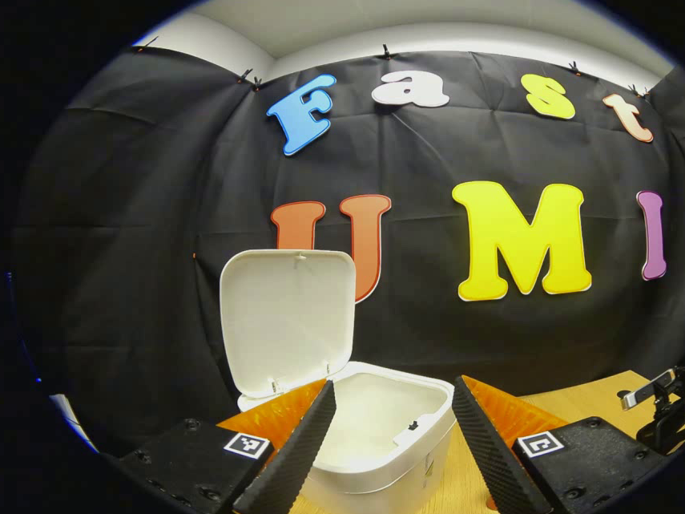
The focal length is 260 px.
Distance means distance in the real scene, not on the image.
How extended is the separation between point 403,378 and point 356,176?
51.5 cm

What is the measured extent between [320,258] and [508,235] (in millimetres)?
423

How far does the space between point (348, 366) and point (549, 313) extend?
468 millimetres

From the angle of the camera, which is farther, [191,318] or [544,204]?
[191,318]

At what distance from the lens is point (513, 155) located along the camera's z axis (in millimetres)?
487

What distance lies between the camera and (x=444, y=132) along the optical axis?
0.55 m

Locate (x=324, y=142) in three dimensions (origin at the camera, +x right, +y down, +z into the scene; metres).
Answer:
(-0.065, -0.359, 0.651)

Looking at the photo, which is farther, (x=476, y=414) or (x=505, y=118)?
(x=505, y=118)

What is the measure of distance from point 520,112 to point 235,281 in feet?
2.68

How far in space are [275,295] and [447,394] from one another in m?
0.22

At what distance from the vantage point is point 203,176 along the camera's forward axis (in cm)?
69.5

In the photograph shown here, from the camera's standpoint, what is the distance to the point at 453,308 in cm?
49.9

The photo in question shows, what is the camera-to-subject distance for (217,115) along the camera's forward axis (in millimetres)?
709

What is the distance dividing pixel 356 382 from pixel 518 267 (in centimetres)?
42.8

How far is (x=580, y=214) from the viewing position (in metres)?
0.41

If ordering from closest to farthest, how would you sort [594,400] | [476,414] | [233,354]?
1. [476,414]
2. [233,354]
3. [594,400]

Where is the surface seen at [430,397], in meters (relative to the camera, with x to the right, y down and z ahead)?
(0.099, 0.194, 0.254)

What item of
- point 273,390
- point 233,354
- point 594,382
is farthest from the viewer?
point 594,382

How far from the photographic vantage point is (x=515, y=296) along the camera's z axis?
0.46 metres

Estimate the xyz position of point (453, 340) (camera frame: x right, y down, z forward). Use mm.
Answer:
(239, 209, 495)

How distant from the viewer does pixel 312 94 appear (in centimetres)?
69.3

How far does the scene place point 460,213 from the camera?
1.678ft
